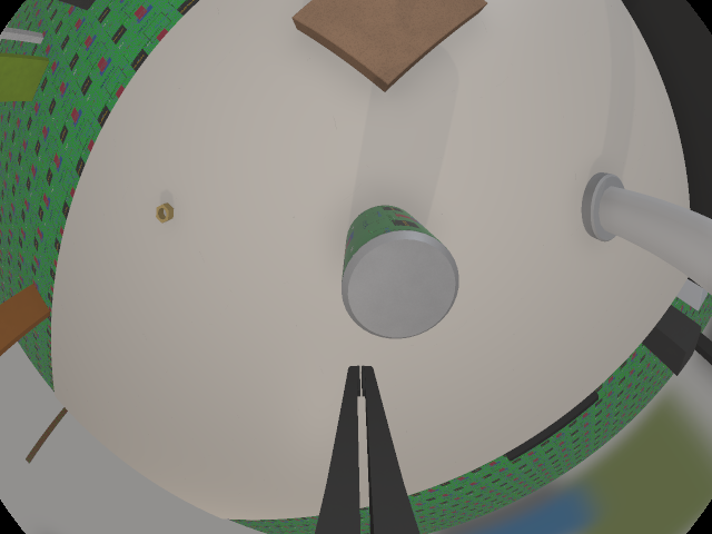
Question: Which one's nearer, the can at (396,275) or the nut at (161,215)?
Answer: can

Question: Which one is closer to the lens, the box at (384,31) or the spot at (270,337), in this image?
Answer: box at (384,31)

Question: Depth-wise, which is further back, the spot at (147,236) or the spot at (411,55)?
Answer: spot at (147,236)

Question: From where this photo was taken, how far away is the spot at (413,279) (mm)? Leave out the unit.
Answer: 152

